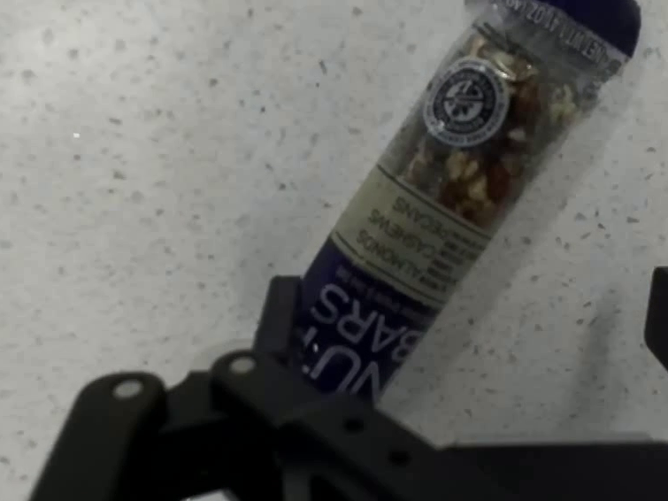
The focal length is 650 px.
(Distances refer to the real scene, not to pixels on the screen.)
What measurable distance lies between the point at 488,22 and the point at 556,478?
98mm

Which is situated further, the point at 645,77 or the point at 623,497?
the point at 645,77

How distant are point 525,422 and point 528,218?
0.069 m

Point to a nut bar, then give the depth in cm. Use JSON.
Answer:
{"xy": [456, 178], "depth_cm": 14.5}

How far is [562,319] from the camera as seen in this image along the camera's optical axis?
0.192 meters

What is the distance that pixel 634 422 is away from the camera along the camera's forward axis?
0.210m

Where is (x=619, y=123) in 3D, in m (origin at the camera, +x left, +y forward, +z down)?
(-0.077, 0.170, -0.034)

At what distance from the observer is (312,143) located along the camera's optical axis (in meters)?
0.164

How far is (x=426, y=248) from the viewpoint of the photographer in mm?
150

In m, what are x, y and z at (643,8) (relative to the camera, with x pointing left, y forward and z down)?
(-0.079, 0.159, -0.061)

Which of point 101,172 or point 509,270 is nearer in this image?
point 101,172

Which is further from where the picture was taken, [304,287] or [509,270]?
[509,270]

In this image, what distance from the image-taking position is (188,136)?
0.160m

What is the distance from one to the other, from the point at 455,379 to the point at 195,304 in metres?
0.080

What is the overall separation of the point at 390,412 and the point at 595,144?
3.85 inches

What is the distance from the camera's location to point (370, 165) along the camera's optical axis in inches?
6.60

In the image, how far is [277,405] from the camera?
10.1cm

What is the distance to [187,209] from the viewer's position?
0.167 metres
